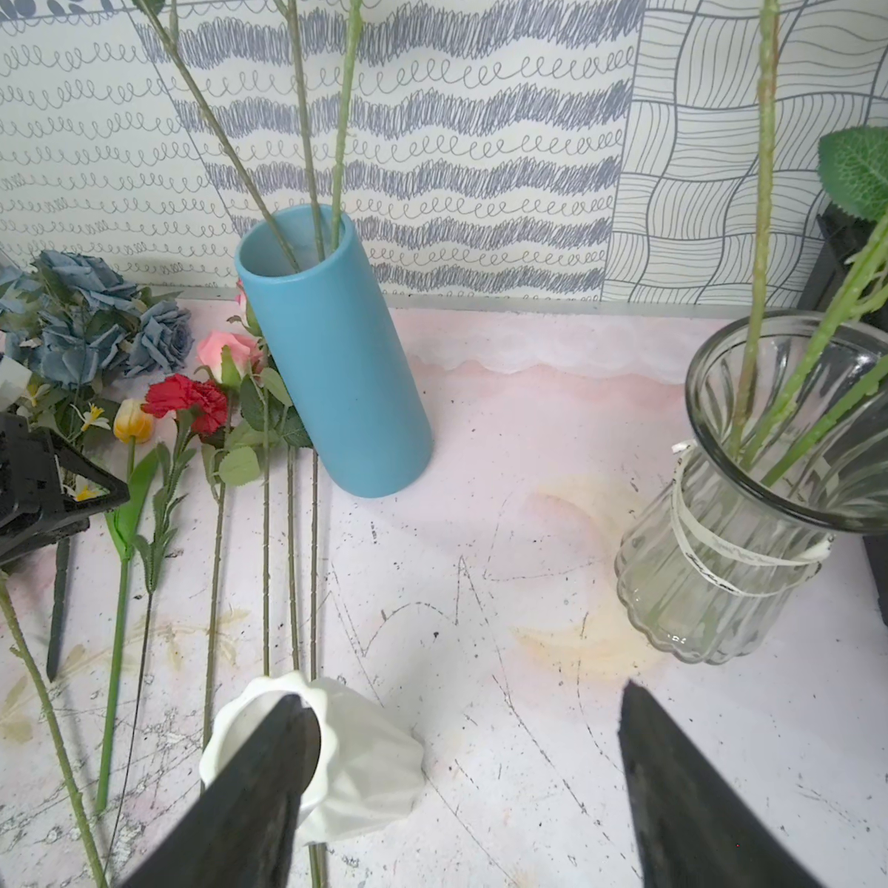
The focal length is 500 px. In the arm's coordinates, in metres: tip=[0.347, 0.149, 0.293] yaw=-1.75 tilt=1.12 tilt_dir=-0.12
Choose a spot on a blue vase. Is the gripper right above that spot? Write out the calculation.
Blue vase: pixel (323, 312)
Spot straight below the gripper: (506, 805)
Offset right in the picture ≈ -0.088 m
Offset up in the picture ≈ 0.207 m
Picture right, in the arm's axes = (cos(yaw), sin(yaw)) = (cos(-1.75), sin(-1.75)) = (-0.178, -0.984)
Picture up, in the arm's axes = (-sin(yaw), cos(yaw)) = (0.984, -0.178)
Move = offset right * picture right + offset up * picture up = -0.088 * (-0.178, -0.984) + 0.207 * (0.984, -0.178) = (0.219, 0.050) m
Target = tip + move = (0.347, 0.149) + (0.219, 0.050) = (0.566, 0.199) m
Distance to move = sqrt(0.219^2 + 0.050^2) = 0.225 m
Lined up (within 0.02 m)? 0.225 >= 0.02, so no
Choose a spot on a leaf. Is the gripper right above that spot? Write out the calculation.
Leaf: pixel (865, 152)
Spot straight below the gripper: (506, 805)
Offset right in the picture ≈ 0.161 m
Offset up in the picture ≈ 0.189 m
Picture right, in the arm's axes = (cos(yaw), sin(yaw)) = (cos(-1.75), sin(-1.75)) = (-0.178, -0.984)
Picture up, in the arm's axes = (-sin(yaw), cos(yaw)) = (0.984, -0.178)
Move = offset right * picture right + offset up * picture up = 0.161 * (-0.178, -0.984) + 0.189 * (0.984, -0.178) = (0.157, -0.192) m
Target = tip + move = (0.347, 0.149) + (0.157, -0.192) = (0.504, -0.043) m
Distance to move = sqrt(0.157^2 + (-0.192)^2) = 0.248 m
Lined up (within 0.02 m)? 0.248 >= 0.02, so no
